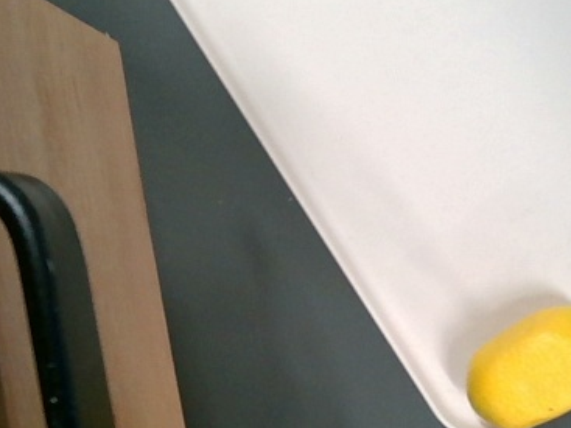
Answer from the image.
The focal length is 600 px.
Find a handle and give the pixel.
(55, 338)
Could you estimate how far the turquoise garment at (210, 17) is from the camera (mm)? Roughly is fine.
This photo doesn't show any turquoise garment.
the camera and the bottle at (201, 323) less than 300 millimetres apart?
I don't see any bottle in this image.
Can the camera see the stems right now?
No
